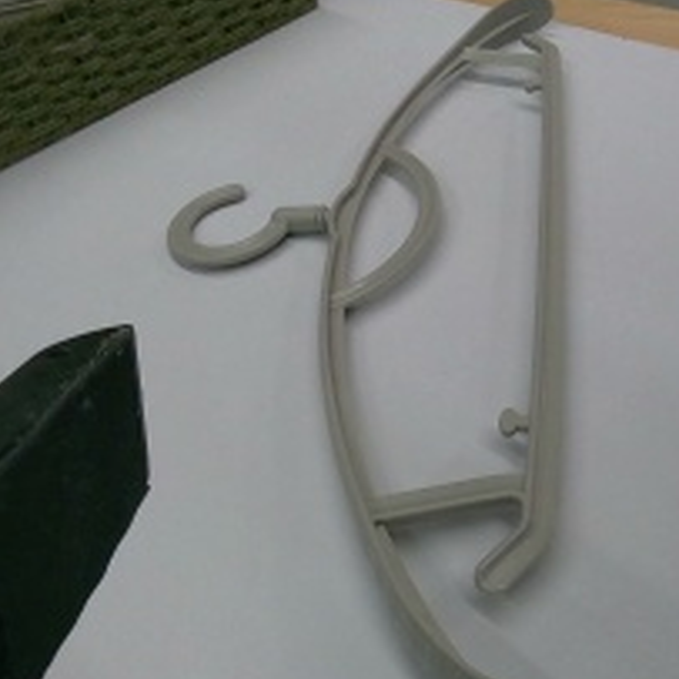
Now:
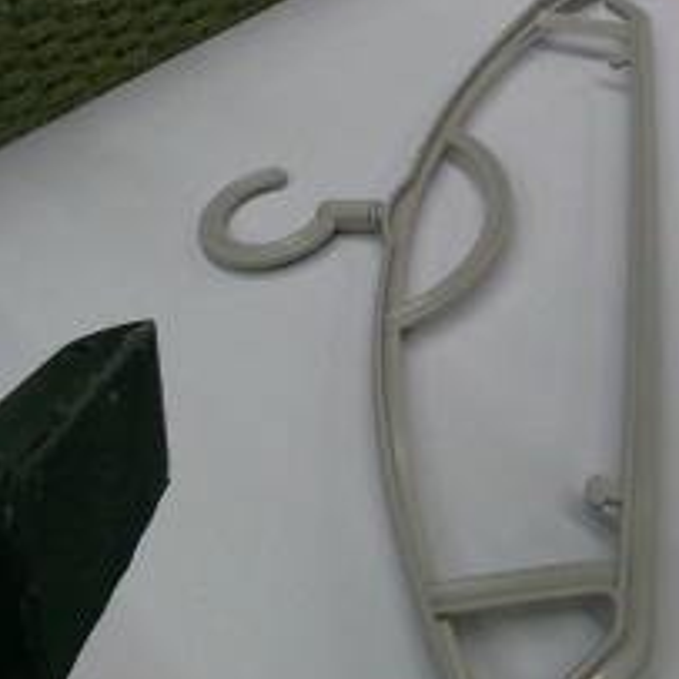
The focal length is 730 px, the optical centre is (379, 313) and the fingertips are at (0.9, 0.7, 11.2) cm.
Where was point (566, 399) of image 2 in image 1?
[486, 356]
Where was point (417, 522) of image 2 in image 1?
[359, 456]
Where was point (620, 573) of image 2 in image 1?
[527, 481]
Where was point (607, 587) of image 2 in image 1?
[515, 491]
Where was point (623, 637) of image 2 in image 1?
[528, 528]
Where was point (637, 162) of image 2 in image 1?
[547, 166]
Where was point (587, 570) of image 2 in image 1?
[499, 481]
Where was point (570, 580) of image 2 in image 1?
[484, 488]
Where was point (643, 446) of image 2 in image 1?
[549, 386]
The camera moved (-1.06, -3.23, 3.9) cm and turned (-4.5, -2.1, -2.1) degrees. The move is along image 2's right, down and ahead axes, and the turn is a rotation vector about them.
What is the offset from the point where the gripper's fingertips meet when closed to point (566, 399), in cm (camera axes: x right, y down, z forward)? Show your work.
Match in image 1: (486, 356)
Lens distortion: small
Without the rotation = (486, 356) rotated by (4.5, 2.1, 2.1) degrees = (513, 303)
Disparity in y = 303 - 399 = -96 px
Pixels from centre = 303 - 313 = -10 px
Depth = (focal length * move down - pixels from centre * move ahead) / disparity = (730 * (-3.23) - (-10) * 3.9) / (-96) = (-2357.9 - (-39)) / (-96) = -2318.9 / (-96) = 24.2 cm
Right of the camera = (x - centre x) * depth / focal length = (566 - 379) * 24.2 / 730 = 6.2 cm
Down from the camera = (y - centre y) * depth / focal length = (399 - 313) * 24.2 / 730 = 2.9 cm
From the fingertips = (right, down, depth) - fingertips = (6.2, 2.9, 24.2) - (0.9, 0.7, 11.2) = (5.3, 2.2, 13.0) cm
Between the fingers? no
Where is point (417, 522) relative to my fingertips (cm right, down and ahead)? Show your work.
Match in image 1: (359, 456)
Lens distortion: small
Without the rotation = (359, 456) rotated by (4.5, 2.1, 2.1) degrees = (382, 397)
Disparity in y = 397 - 522 = -125 px
Pixels from centre = 397 - 313 = 84 px
Depth = (focal length * move down - pixels from centre * move ahead) / disparity = (730 * (-3.23) - 84 * 3.9) / (-125) = (-2357.9 - 327.6) / (-125) = -2685.5 / (-125) = 21.5 cm
Right of the camera = (x - centre x) * depth / focal length = (417 - 379) * 21.5 / 730 = 1.1 cm
Down from the camera = (y - centre y) * depth / focal length = (522 - 313) * 21.5 / 730 = 6.2 cm
From the fingertips = (right, down, depth) - fingertips = (1.1, 6.2, 21.5) - (0.9, 0.7, 11.2) = (0.2, 5.5, 10.3) cm
Between the fingers? no
